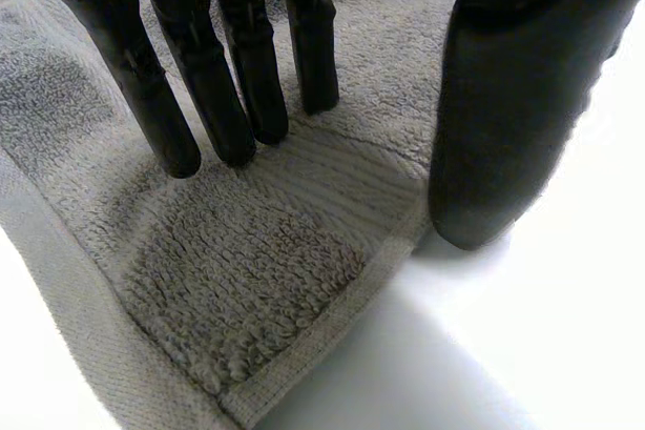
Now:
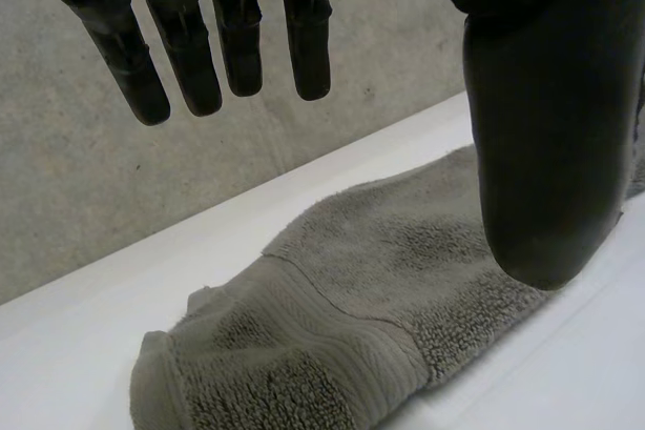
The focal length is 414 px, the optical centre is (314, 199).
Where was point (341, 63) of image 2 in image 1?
out of view
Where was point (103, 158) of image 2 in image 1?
out of view
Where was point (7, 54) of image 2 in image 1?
out of view
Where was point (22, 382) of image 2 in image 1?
out of view
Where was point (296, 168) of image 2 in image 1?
out of view
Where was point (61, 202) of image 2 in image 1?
out of view
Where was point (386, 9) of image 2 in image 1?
out of view
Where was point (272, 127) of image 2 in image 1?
out of view
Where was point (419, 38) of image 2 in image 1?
out of view
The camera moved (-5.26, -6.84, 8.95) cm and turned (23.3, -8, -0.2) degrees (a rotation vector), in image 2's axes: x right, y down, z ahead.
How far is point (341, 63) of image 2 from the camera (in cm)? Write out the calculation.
In image 1: out of view, so can't triangulate
Depth ≈ 73.2 cm
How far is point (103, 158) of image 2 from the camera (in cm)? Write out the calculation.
In image 1: out of view, so can't triangulate
Depth ≈ 57.7 cm
